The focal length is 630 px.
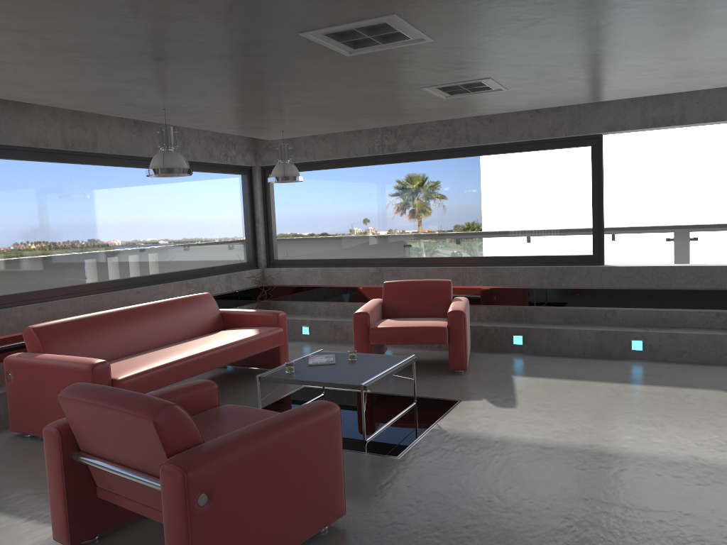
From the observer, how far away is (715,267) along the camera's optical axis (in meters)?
6.66

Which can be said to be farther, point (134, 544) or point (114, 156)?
point (114, 156)

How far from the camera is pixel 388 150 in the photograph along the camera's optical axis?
322 inches

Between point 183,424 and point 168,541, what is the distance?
0.48 meters

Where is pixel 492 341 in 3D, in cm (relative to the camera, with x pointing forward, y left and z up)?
(742, -152, -82)

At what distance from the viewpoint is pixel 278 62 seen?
396cm

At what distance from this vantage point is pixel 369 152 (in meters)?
8.31

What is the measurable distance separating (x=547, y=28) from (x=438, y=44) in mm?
618

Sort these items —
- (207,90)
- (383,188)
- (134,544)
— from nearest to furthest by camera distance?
(134,544) → (207,90) → (383,188)

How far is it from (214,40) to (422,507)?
283 cm

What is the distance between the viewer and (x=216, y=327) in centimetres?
696

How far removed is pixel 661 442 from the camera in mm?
4346

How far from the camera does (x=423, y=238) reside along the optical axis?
8295 millimetres

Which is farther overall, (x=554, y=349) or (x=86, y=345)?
(x=554, y=349)

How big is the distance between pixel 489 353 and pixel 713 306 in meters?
2.42

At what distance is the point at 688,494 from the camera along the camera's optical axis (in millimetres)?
3554

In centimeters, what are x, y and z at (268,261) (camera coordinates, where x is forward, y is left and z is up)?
(934, 141, 16)

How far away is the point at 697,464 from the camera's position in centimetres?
396

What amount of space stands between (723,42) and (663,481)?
2.75 meters

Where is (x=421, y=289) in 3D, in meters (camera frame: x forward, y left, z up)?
(7.24, -0.67, -0.20)

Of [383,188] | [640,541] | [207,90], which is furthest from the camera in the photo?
[383,188]

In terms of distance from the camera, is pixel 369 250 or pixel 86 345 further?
pixel 369 250

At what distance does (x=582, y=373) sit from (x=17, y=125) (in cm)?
589
